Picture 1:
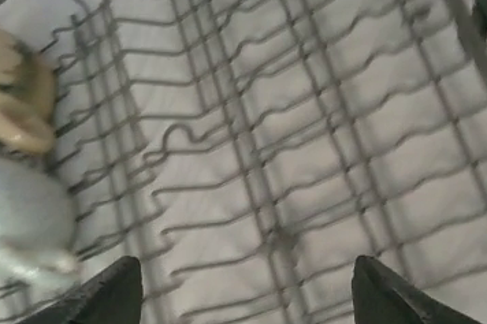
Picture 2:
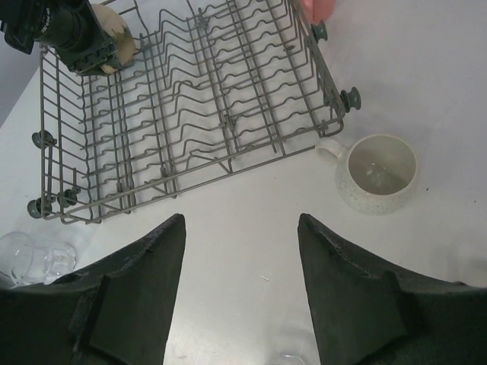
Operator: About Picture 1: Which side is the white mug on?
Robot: Left.
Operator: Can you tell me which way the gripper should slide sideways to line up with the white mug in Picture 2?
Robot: Right.
